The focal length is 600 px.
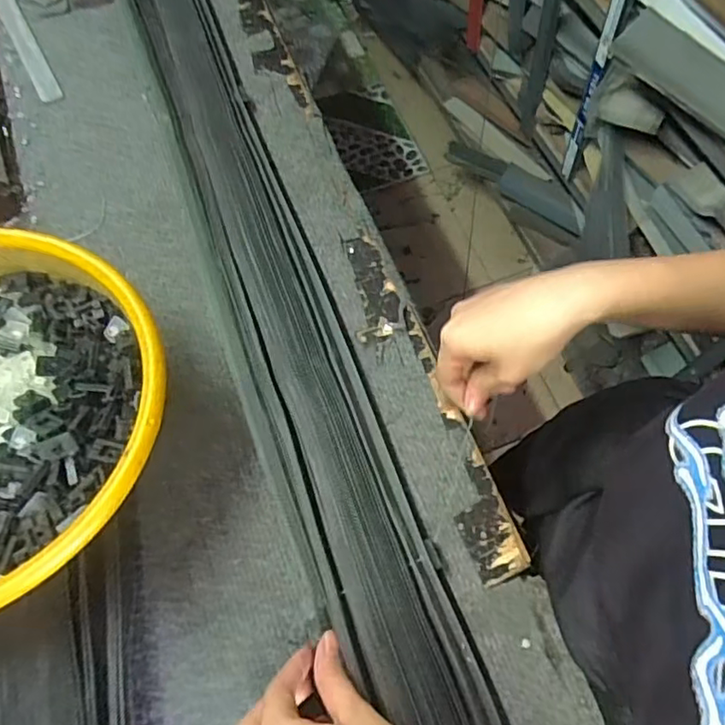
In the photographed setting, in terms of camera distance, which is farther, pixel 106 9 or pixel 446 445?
pixel 106 9

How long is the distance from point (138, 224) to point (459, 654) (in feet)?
1.439

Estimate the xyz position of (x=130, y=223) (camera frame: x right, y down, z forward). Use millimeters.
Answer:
(-208, -127, 555)

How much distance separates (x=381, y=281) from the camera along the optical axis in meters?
0.506

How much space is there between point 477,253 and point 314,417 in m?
1.447

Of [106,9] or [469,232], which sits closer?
[106,9]

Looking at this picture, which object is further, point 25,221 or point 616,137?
point 616,137

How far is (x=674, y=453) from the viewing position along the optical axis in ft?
0.866

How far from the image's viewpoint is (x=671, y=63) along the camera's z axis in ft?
2.388

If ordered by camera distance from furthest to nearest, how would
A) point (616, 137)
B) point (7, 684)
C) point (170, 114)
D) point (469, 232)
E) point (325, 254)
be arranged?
point (469, 232)
point (616, 137)
point (170, 114)
point (325, 254)
point (7, 684)

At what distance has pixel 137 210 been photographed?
55.9cm

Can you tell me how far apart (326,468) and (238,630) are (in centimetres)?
11.4

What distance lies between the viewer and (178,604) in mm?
415

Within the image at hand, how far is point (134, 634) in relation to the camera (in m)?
0.411

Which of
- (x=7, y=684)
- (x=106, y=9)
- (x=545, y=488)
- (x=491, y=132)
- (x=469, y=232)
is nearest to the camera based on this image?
(x=7, y=684)

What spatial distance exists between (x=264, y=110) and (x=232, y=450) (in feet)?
1.159

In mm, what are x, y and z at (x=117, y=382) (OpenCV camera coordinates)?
(-147, 11, 380)

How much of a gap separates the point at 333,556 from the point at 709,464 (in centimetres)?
24.6

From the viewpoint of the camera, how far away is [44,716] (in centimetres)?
36.2

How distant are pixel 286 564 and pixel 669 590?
9.62 inches

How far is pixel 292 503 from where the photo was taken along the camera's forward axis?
43.0 cm

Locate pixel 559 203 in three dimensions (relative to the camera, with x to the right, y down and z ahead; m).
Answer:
(0.510, -0.410, 1.475)

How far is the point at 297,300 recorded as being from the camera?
0.480 m
